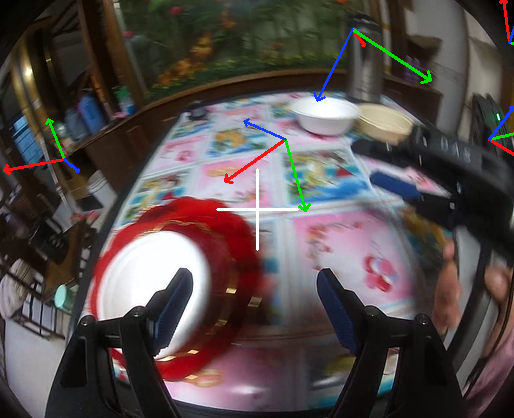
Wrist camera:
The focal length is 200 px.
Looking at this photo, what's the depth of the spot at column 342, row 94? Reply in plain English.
Close to 534 mm.

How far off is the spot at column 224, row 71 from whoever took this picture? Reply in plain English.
It's roughly 1041 mm from the lens.

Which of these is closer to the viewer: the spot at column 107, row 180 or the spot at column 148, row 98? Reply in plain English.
The spot at column 148, row 98 is closer to the camera.

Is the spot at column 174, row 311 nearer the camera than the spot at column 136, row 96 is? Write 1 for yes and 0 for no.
1

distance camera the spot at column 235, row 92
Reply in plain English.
1106 mm or so.

